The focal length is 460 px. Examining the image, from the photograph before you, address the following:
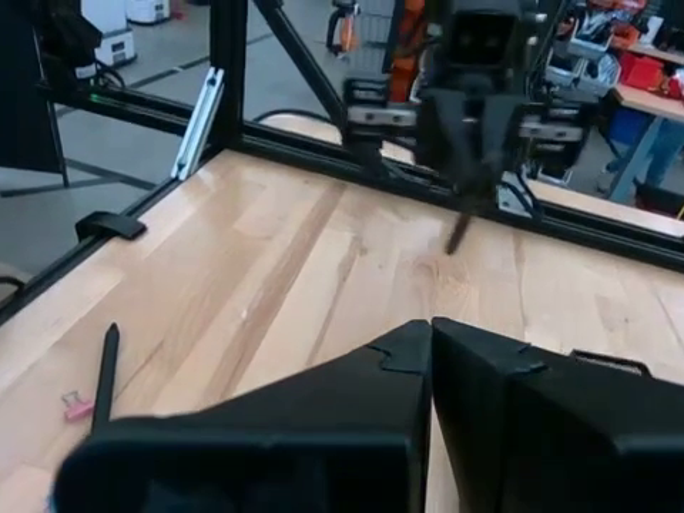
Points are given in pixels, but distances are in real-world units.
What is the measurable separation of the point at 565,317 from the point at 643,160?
2.166 metres

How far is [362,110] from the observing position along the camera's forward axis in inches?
13.21

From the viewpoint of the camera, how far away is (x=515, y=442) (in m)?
0.061

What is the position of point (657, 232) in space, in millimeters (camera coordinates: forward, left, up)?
(635, -465, 35)

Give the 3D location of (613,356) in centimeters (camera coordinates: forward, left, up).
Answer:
(43.9, -27.4, -10.2)

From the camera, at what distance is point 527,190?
0.633m

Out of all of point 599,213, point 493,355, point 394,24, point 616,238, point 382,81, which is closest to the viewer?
point 493,355

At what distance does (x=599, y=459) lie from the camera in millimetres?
43

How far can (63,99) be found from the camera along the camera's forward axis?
68.1 centimetres

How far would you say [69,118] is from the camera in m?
2.382

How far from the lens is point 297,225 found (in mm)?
535

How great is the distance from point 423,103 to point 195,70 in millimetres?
3238

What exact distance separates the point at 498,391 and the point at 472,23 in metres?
0.293

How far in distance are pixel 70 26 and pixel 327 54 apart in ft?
9.795

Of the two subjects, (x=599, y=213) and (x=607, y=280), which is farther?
(x=599, y=213)

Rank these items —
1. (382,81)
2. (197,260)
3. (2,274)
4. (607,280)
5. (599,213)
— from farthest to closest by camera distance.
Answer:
(599,213), (607,280), (197,260), (2,274), (382,81)

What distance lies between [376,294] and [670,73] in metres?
2.458

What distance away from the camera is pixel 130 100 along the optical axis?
2.250 feet

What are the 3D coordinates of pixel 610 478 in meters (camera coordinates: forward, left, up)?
(0.042, -0.026, -0.021)

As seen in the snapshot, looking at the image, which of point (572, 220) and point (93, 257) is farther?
point (572, 220)

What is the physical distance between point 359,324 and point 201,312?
13.9 cm

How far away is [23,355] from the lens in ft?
1.151

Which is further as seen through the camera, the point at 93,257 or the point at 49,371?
the point at 93,257
